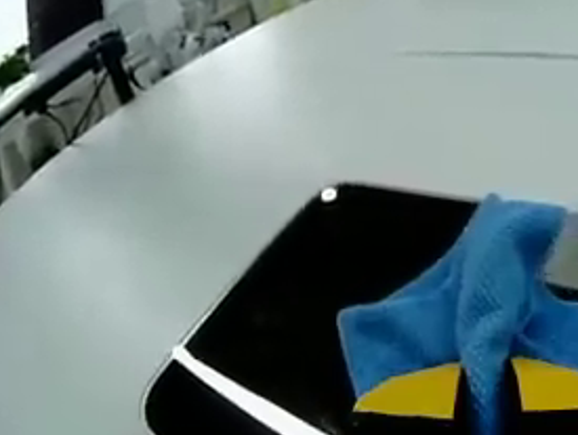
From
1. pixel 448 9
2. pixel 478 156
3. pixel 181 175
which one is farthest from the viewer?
pixel 448 9

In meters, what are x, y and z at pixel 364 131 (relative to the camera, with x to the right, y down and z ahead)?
(0.050, -0.057, 0.290)

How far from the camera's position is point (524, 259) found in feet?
0.385

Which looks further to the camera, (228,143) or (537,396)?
(228,143)

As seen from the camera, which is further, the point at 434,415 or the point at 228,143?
the point at 228,143

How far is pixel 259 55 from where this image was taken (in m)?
0.584

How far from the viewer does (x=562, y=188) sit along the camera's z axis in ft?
0.575

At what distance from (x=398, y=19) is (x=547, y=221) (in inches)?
18.51

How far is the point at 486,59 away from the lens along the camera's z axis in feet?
1.050

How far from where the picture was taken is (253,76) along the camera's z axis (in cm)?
50.0

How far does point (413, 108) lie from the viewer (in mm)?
294

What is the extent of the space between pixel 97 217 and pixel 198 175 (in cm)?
10.3

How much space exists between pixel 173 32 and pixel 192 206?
4539 mm

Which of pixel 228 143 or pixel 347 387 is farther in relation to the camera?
pixel 228 143

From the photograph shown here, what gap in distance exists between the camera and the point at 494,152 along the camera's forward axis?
8.56 inches

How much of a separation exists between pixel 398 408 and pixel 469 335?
3.7 cm

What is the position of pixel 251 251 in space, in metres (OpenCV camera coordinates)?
(-0.020, 0.017, 0.233)

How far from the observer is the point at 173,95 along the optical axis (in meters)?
0.577

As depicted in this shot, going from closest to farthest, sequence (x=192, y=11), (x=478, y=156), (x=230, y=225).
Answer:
(x=478, y=156)
(x=230, y=225)
(x=192, y=11)

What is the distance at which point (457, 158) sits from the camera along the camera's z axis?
226mm

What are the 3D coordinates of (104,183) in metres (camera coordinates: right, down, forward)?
(-0.187, -0.026, 0.411)

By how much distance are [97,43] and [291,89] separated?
407 millimetres

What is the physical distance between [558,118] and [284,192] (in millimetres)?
170
